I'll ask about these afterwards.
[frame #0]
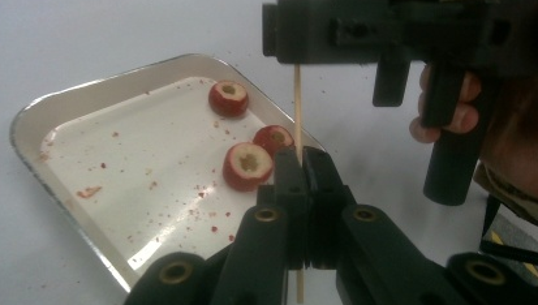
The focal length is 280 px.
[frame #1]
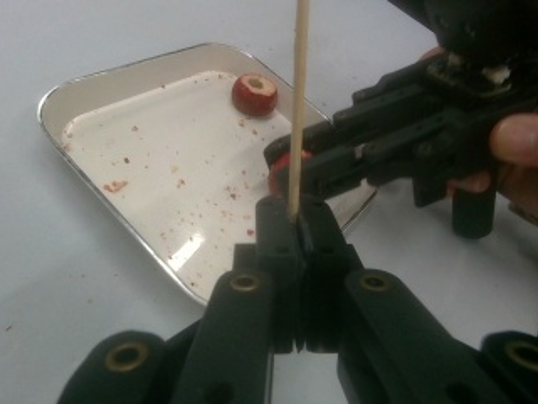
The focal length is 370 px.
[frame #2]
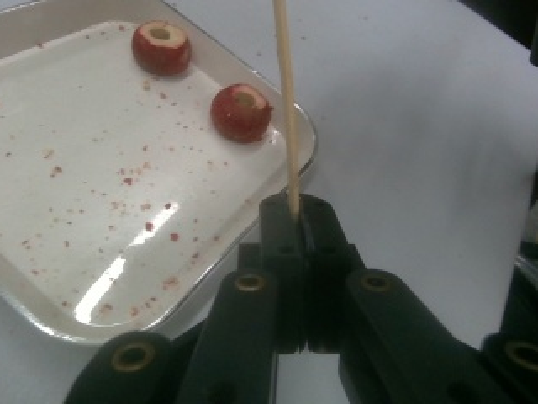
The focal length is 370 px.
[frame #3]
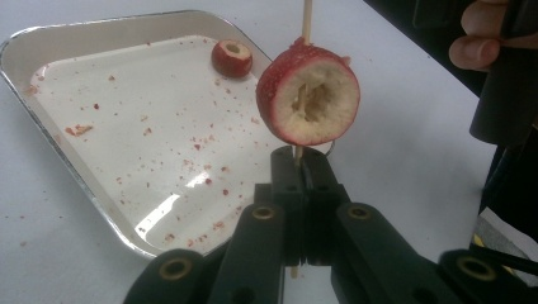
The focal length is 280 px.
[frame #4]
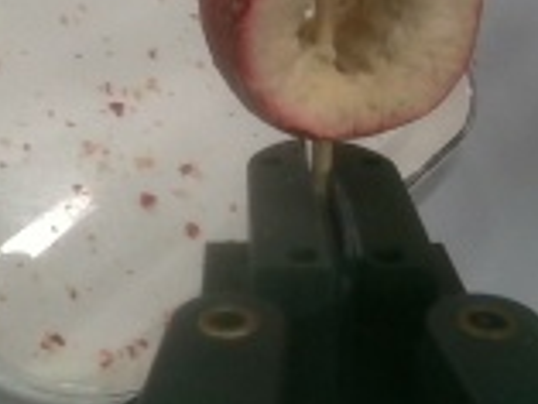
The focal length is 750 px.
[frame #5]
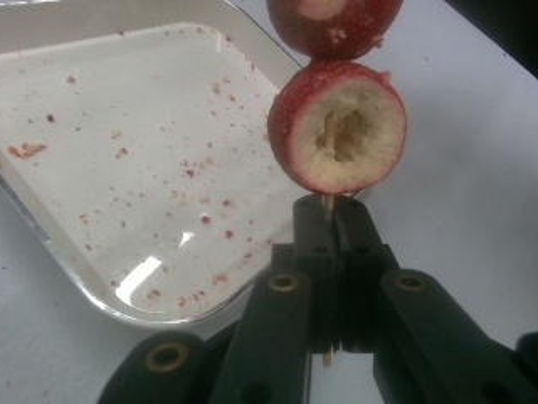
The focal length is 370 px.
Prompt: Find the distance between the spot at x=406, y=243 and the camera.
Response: 18.7cm

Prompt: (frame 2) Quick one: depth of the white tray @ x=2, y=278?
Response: 11.6cm

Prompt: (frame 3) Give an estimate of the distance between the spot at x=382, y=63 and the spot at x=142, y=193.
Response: 31.1cm

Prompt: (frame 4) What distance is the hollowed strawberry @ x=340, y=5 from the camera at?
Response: 8.3cm

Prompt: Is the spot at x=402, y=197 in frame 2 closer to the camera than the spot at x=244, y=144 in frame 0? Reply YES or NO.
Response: NO

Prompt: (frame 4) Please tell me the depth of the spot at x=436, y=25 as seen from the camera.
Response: 8.5cm

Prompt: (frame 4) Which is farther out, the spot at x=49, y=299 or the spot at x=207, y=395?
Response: The spot at x=49, y=299

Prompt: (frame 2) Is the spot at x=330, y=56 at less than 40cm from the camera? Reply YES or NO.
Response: YES

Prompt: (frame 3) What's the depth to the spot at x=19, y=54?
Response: 13.7cm

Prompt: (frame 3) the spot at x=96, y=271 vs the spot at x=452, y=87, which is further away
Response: The spot at x=452, y=87

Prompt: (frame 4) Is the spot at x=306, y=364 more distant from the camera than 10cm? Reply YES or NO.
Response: NO

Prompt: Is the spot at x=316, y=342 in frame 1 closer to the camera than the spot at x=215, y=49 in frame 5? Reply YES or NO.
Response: YES

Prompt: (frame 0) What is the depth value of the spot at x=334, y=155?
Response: 23.9cm

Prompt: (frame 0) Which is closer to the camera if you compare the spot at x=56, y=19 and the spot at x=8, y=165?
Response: The spot at x=8, y=165

